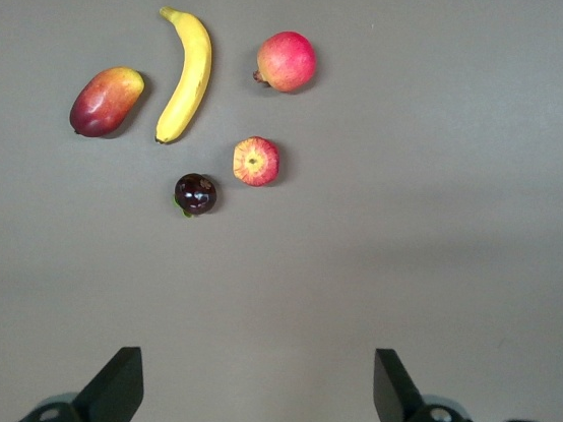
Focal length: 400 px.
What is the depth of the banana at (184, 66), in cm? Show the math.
Real size ≈ 16.3 cm
Endpoints: (182, 131), (186, 12)
Apparent size = sqrt((186 - 182)^2 + (131 - 12)^2) = 119 px
Depth = focal length * real size / apparent size = 400 * 16.3 / 119 = 54.8 cm
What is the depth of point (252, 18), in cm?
56.6
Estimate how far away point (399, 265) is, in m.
0.61
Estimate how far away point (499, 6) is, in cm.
55.0
